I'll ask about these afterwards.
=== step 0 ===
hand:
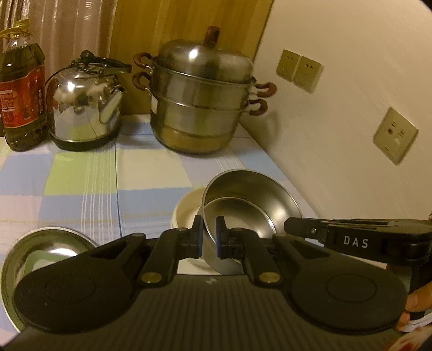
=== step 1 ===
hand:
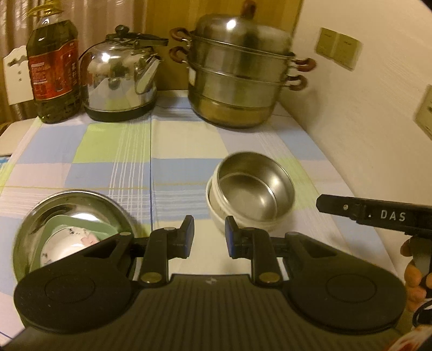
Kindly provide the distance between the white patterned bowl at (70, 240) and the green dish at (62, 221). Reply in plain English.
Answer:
Straight line: 40 millimeters.
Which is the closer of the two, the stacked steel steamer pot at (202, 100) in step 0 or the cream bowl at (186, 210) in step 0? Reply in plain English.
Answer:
Going with the cream bowl.
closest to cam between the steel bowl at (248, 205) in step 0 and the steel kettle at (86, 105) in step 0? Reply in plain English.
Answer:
Should be the steel bowl.
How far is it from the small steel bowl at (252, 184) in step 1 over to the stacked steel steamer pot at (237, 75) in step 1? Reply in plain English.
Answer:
Approximately 258 millimeters.
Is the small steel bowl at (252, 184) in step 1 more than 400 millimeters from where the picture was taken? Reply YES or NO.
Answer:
NO.
